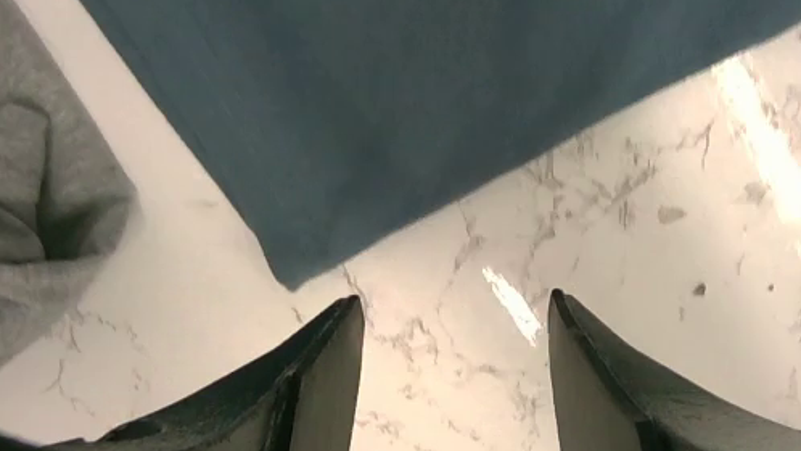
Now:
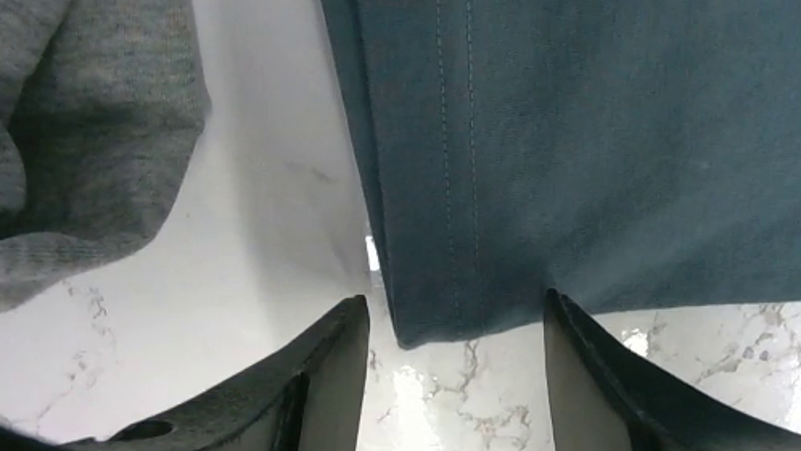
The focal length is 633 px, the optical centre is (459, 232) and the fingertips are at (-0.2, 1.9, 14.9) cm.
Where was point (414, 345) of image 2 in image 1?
[297, 287]
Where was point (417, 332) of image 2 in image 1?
[293, 275]
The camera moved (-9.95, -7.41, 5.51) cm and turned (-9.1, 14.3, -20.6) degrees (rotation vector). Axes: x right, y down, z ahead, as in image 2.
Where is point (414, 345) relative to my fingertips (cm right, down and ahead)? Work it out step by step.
Match in image 1: (297, 287)
Lens distortion: small
With the camera's turn undone = (297, 287) rotated by (9.1, -14.3, 20.6) degrees = (123, 91)
Parallax in x = 123 − 414 = -291 px
Pixels from centre = 123 − 459 = -336 px
Depth = (focal length × move right − pixels from centre × move ahead) ÷ parallax = (633 × (-9.95) − (-336) × 5.51) ÷ (-291) = (-6298.35 − (-1851.36)) ÷ (-291) = -4446.99 ÷ (-291) = 15.3 cm
Right of the camera = (x − centre x) × depth ÷ focal length = (414 − 459) × 15.3 ÷ 633 = -1.1 cm
Down from the camera = (y − centre y) × depth ÷ focal length = (345 − 232) × 15.3 ÷ 633 = 2.7 cm
Offset = (right, down, depth) − fingertips = (-1.1, 2.7, 15.3) − (-0.2, 1.9, 14.9) = (-0.9, 0.8, 0.4) cm
Between the fingers? yes
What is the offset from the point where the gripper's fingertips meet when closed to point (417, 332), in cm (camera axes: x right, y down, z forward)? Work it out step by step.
Match in image 1: (293, 275)
Lens distortion: small
With the camera's turn undone = (293, 275) rotated by (9.1, -14.3, 20.6) degrees = (123, 76)
Parallax in x = 123 − 417 = -294 px
Pixels from centre = 123 − 459 = -336 px
Depth = (focal length × move right − pixels from centre × move ahead) ÷ parallax = (633 × (-9.95) − (-336) × 5.51) ÷ (-294) = (-6298.35 − (-1851.36)) ÷ (-294) = -4446.99 ÷ (-294) = 15.1 cm
Right of the camera = (x − centre x) × depth ÷ focal length = (417 − 459) × 15.1 ÷ 633 = -1.0 cm
Down from the camera = (y − centre y) × depth ÷ focal length = (332 − 232) × 15.1 ÷ 633 = 2.4 cm
Offset = (right, down, depth) − fingertips = (-1.0, 2.4, 15.1) − (-0.2, 1.9, 14.9) = (-0.8, 0.5, 0.2) cm
Between the fingers? yes
